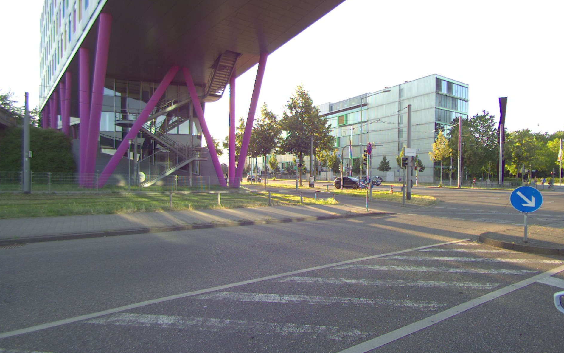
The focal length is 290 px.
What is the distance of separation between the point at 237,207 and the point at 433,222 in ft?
26.0

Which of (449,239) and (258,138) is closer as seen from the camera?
(449,239)

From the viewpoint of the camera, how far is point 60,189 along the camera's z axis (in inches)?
816

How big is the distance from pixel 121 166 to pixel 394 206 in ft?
95.3

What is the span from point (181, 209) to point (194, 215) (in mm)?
1630

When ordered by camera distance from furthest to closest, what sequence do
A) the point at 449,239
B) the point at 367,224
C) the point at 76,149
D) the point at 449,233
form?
the point at 76,149 → the point at 367,224 → the point at 449,233 → the point at 449,239

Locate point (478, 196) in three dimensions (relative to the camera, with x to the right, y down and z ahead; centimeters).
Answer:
(1499, 144, 2223)

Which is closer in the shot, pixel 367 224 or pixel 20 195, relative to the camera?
pixel 367 224

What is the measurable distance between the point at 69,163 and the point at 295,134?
81.3 ft

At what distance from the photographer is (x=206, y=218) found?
10.2 metres

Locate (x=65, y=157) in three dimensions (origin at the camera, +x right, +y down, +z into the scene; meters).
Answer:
(-22.00, -1.84, 29.93)

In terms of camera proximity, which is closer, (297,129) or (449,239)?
(449,239)

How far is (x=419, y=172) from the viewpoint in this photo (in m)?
76.3

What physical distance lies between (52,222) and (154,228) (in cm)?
296

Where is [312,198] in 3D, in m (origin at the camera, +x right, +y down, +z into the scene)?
(2.01, 1.40, 19.44)

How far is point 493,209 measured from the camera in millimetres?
14844

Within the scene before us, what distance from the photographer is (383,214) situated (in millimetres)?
12844

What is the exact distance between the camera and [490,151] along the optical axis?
6529cm

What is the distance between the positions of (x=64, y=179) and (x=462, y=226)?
32508mm

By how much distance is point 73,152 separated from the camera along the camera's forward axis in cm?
3138

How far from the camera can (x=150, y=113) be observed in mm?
29250

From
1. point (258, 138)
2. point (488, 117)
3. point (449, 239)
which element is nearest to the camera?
point (449, 239)

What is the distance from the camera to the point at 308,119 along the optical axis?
38.3 metres
